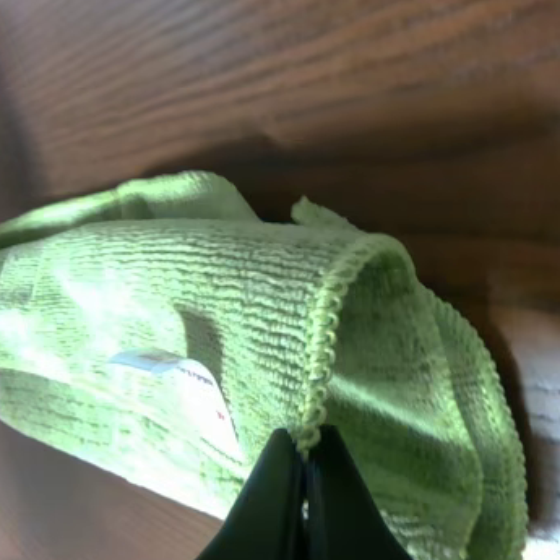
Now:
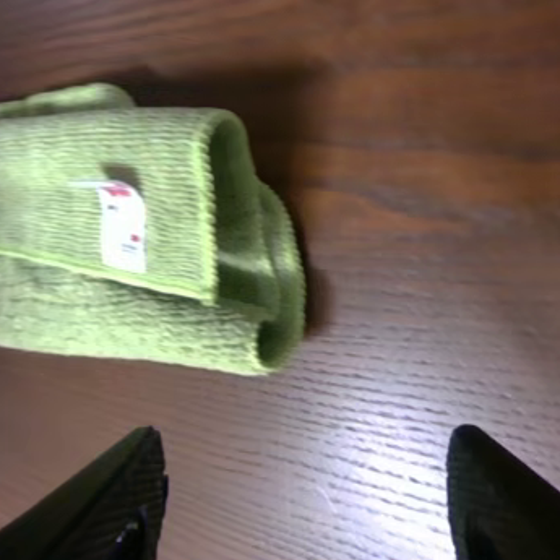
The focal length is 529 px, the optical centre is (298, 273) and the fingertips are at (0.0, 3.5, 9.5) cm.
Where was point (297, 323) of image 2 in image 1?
[517, 521]
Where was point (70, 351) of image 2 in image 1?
[194, 506]
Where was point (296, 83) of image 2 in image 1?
[495, 147]
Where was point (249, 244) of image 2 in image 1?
[431, 406]
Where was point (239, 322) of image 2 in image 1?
[429, 544]
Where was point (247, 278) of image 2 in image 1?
[428, 444]
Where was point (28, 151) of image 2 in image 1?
[103, 271]
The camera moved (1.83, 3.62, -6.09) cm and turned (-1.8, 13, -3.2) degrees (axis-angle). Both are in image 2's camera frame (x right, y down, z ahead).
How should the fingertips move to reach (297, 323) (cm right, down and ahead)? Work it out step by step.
Same point in image 1: (517, 521)
Lens distortion: small
Without the rotation = (517, 521) rotated by (1.8, -13, 3.2) degrees = (372, 495)
Parallax in y = 495 - 323 = 172 px
Pixels from centre = 495 - 273 = 222 px
Depth = (focal length * move down - pixels from centre * move ahead) / parallax = (529 * 3.62 - 222 * (-6.09)) / 172 = (1914.98 - (-1351.98)) / 172 = 3266.96 / 172 = 19.0 cm
Right of the camera = (x - centre x) * depth / focal length = (297 - 298) * 19.0 / 529 = 0.0 cm
Down from the camera = (y - centre y) * depth / focal length = (323 - 273) * 19.0 / 529 = 1.8 cm
From the fingertips = (right, down, depth) - fingertips = (0.0, 1.8, 19.0) - (0.0, 3.5, 9.5) = (0.0, -1.7, 9.5) cm
Between the fingers? no
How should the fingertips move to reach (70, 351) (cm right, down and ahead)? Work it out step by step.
Same point in image 1: (194, 506)
Lens distortion: small
Without the rotation = (194, 506) rotated by (1.8, -13, 3.2) degrees = (50, 493)
Parallax in y = 493 - 351 = 142 px
Pixels from centre = 493 - 273 = 220 px
Depth = (focal length * move down - pixels from centre * move ahead) / parallax = (529 * 3.62 - 220 * (-6.09)) / 142 = (1914.98 - (-1339.8)) / 142 = 3254.78 / 142 = 22.9 cm
Right of the camera = (x - centre x) * depth / focal length = (70 - 298) * 22.9 / 529 = -9.9 cm
Down from the camera = (y - centre y) * depth / focal length = (351 - 273) * 22.9 / 529 = 3.4 cm
From the fingertips = (right, down, depth) - fingertips = (-9.9, 3.4, 22.9) - (0.0, 3.5, 9.5) = (-9.9, -0.1, 13.4) cm
Between the fingers? no
